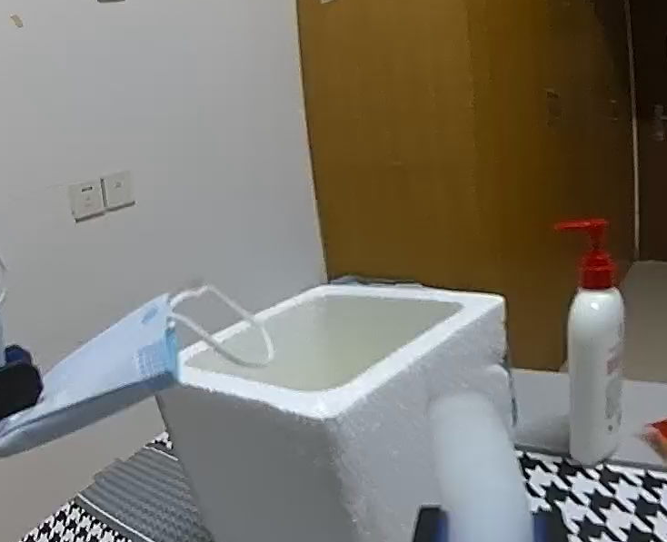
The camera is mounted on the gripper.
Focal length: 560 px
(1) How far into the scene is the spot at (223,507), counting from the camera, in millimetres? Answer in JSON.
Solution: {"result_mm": 338}
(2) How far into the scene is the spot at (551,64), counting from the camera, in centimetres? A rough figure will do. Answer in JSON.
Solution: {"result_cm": 193}
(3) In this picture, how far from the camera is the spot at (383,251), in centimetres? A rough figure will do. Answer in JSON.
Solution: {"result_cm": 176}
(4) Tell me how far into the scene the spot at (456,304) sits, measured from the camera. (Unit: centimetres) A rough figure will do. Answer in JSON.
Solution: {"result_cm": 36}
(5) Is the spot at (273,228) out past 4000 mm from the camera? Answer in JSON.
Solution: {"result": false}
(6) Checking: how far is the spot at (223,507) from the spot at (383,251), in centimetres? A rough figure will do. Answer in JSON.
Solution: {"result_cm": 145}
